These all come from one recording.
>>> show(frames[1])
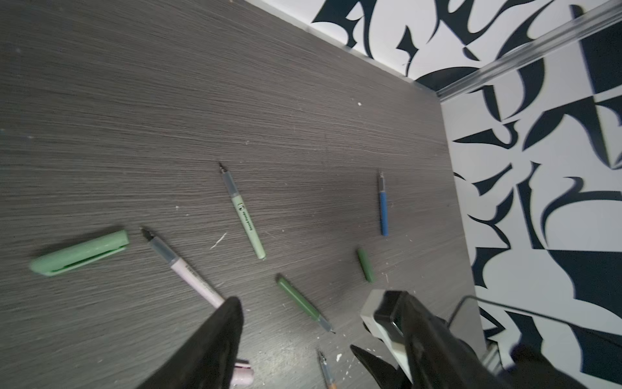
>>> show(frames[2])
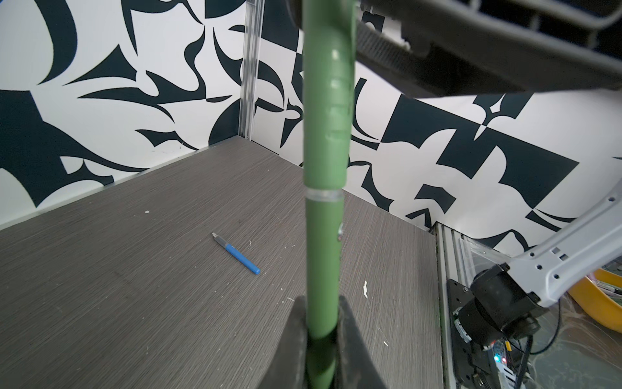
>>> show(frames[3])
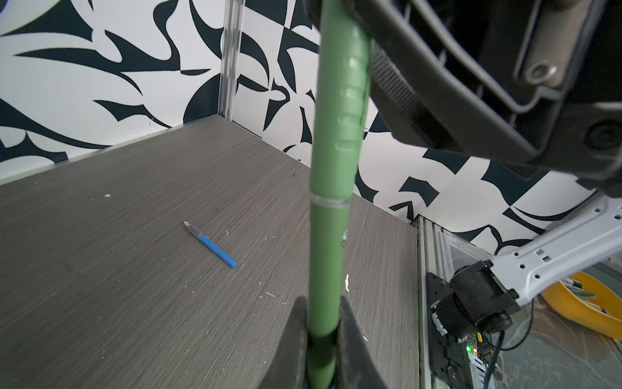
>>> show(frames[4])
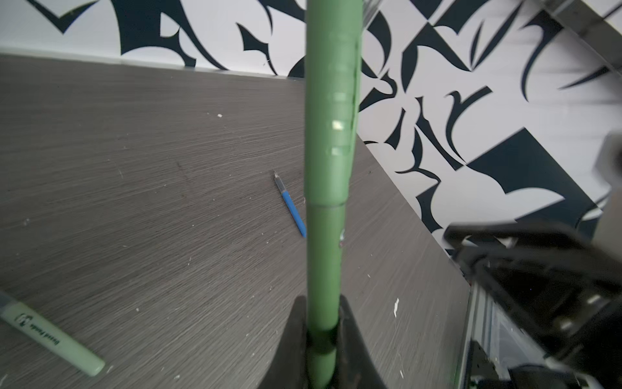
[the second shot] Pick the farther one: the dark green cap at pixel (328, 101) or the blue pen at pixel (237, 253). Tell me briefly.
The blue pen.
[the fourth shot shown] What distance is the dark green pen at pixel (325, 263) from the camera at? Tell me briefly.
6.5 cm.
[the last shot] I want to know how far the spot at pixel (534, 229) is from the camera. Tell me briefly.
Roughly 16.2 cm.
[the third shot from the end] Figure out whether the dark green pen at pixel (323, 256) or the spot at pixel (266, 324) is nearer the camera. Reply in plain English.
The dark green pen at pixel (323, 256), by the look of it.
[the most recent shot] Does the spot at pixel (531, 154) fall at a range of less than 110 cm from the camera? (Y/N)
Y
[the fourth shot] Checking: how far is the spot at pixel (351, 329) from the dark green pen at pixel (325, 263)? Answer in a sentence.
My estimate is 2.9 cm.
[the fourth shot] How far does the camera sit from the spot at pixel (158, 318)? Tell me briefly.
Approximately 21.6 cm.
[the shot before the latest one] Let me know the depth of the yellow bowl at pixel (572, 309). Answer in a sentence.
I'd say 53.4 cm.
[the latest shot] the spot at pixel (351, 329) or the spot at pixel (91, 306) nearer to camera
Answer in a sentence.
That would be the spot at pixel (351, 329).
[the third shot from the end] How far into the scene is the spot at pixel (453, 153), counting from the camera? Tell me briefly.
About 58.6 cm.
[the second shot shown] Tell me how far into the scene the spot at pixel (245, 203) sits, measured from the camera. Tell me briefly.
Roughly 52.7 cm from the viewpoint.
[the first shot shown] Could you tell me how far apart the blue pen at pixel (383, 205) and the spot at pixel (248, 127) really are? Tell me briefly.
~28.4 cm
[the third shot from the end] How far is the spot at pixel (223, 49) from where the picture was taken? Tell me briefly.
Close to 61.7 cm.
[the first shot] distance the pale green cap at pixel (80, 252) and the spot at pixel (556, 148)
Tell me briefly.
88.6 cm or so.
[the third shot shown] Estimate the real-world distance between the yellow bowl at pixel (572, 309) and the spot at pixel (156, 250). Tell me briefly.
Around 92.5 cm.
